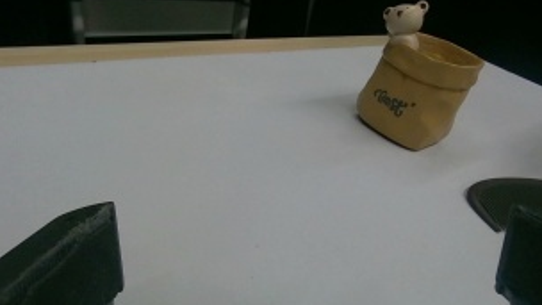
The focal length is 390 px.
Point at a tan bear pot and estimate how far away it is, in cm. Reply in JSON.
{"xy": [414, 91], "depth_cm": 30.4}
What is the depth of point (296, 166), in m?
0.279
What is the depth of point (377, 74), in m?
0.331
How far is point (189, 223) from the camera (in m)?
0.214
